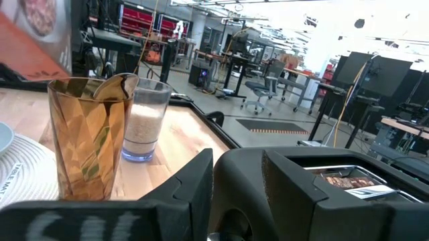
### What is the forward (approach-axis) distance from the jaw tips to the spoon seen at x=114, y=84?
Approx. 15.6 cm.

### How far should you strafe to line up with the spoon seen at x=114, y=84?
13.0 cm to the left.

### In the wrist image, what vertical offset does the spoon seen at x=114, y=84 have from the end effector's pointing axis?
0.7 cm up.

